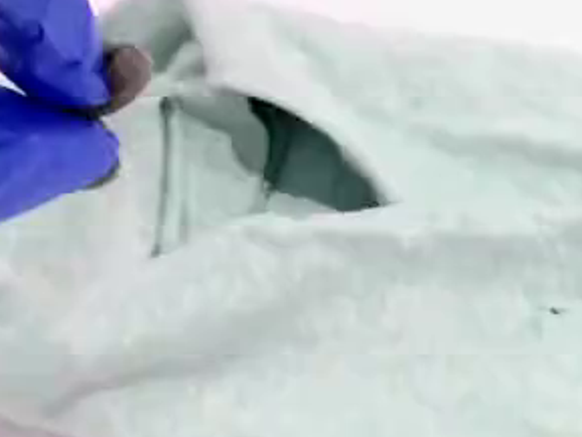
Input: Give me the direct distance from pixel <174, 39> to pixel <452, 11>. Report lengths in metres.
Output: around 0.065 m
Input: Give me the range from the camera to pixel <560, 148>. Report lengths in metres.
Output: around 0.165 m
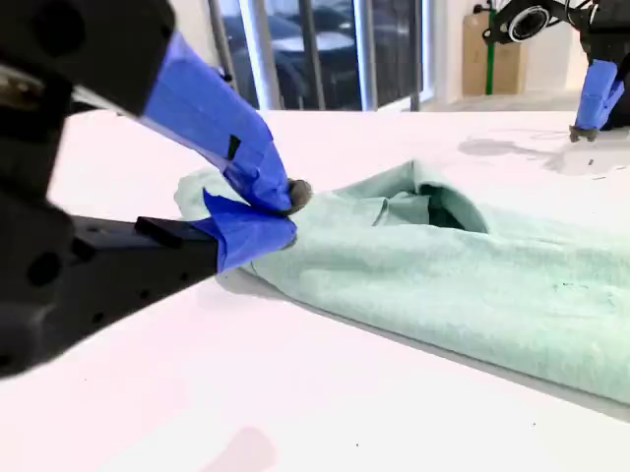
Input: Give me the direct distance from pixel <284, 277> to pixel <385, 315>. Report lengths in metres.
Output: around 0.049 m
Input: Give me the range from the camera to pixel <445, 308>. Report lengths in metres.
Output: around 0.144 m
